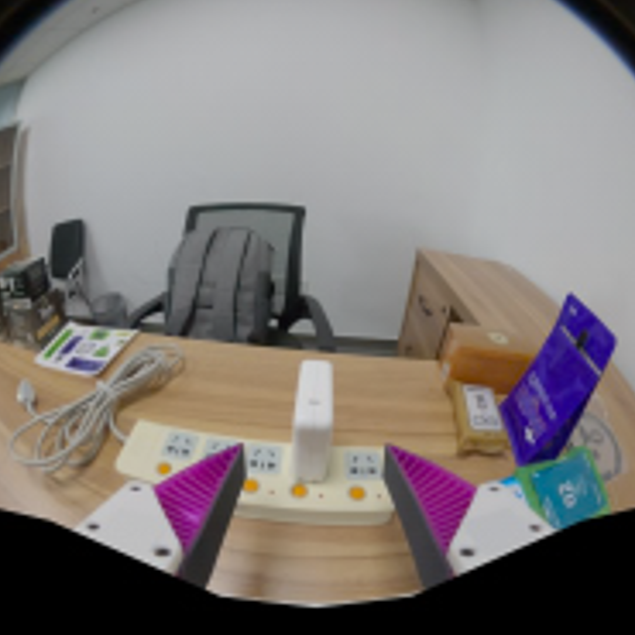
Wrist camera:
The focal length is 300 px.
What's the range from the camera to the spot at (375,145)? 122.7 cm
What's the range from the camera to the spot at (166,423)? 30.5 cm
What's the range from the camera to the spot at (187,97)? 106.2 cm
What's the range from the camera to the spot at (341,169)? 128.6 cm
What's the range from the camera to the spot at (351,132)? 119.6 cm
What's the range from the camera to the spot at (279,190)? 133.6 cm
